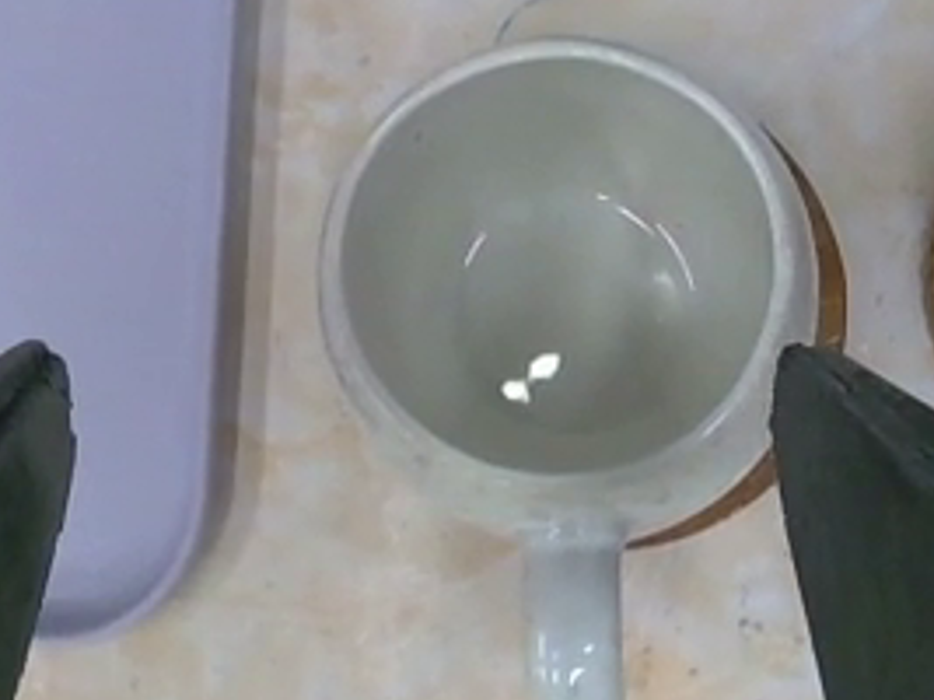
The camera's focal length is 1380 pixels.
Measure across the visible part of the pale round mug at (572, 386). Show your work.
Physical span ≈ 8.4 cm
Opposite edges: (320, 260), (743, 471)
Apparent span = sqrt((743 - 320)^2 + (471 - 260)^2) = 473 px
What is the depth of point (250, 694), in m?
0.31
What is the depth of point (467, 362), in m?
0.30
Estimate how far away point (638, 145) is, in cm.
27.0
